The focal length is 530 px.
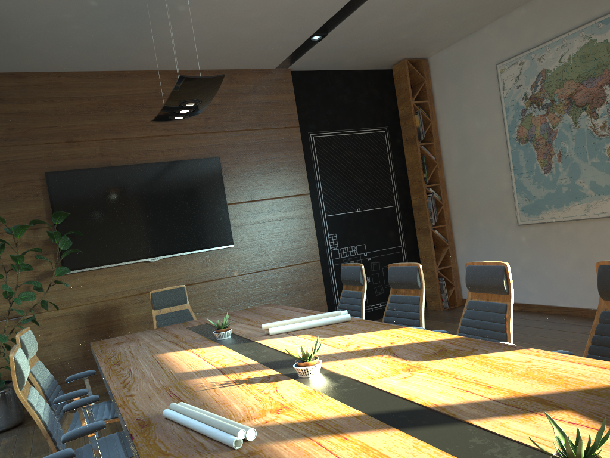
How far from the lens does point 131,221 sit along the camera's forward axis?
625 centimetres

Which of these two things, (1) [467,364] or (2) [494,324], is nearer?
(1) [467,364]

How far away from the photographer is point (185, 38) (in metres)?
5.64

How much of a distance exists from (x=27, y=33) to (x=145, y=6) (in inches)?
46.6

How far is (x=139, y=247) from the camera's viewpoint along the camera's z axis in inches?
248

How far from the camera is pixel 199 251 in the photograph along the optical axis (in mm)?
6593

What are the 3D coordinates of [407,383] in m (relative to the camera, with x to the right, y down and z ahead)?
(0.44, 0.56, 2.27)

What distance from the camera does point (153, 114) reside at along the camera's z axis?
6.46m

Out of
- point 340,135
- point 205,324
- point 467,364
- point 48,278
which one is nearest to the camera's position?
point 467,364

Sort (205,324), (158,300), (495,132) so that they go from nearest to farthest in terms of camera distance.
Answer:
(205,324) → (158,300) → (495,132)

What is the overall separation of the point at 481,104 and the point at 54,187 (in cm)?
543

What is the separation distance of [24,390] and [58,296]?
3.39m

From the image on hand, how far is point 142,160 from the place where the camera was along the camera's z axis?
252 inches

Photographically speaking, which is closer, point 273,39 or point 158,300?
point 158,300

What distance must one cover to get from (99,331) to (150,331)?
158 cm

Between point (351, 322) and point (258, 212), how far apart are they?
3.51 meters

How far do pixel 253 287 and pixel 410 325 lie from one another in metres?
3.23

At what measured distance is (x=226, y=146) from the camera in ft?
22.5

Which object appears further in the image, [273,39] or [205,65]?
[205,65]

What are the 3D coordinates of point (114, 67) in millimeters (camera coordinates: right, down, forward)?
(-2220, -2171, 6156)

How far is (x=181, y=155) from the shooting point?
6596 mm

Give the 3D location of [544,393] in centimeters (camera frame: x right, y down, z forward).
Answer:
(87, 51, 191)

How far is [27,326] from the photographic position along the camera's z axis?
19.1 feet
